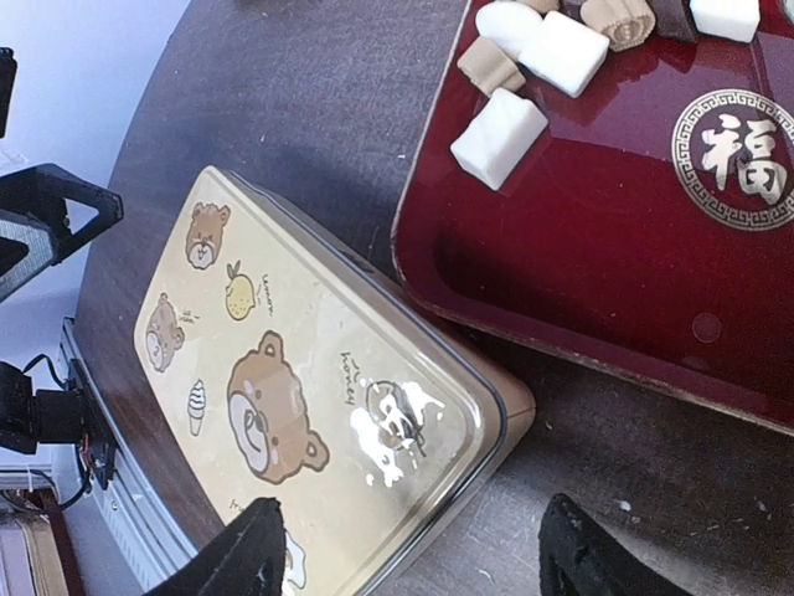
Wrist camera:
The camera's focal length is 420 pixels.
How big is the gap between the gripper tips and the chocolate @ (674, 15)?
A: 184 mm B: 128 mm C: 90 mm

A: 184 mm

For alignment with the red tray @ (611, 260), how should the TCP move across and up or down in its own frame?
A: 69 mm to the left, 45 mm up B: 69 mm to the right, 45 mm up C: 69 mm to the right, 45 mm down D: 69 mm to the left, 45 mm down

B: 69 mm to the right, 45 mm up

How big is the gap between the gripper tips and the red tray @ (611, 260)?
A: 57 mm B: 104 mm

B: 104 mm

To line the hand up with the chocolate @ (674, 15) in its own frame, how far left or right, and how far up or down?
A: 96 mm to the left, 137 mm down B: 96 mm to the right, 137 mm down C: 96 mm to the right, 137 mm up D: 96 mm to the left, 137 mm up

C: 96 mm to the right, 137 mm up

